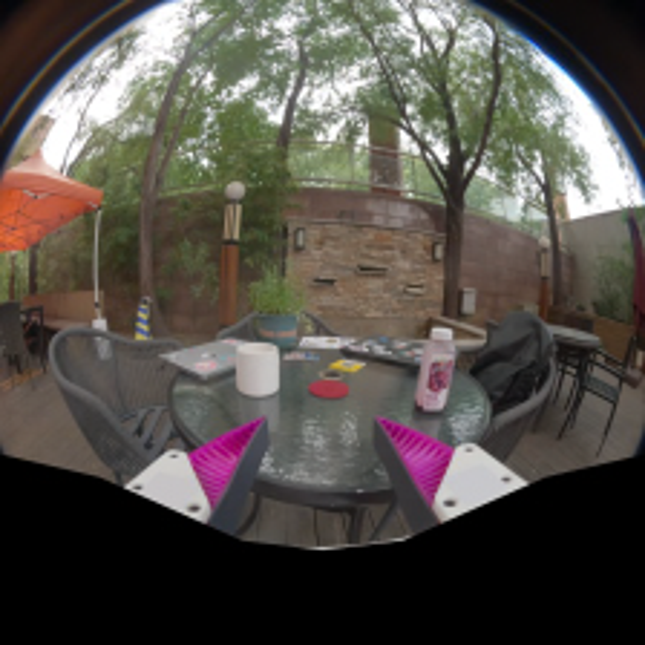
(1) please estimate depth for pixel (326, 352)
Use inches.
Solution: roughly 32.8 inches
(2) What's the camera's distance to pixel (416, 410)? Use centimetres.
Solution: roughly 44.9 centimetres
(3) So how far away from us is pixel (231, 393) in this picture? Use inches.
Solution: roughly 19.1 inches
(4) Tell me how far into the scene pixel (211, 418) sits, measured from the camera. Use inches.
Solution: roughly 14.8 inches
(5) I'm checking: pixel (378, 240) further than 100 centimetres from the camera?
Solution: yep
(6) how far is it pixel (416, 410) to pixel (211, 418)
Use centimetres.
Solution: roughly 38.0 centimetres
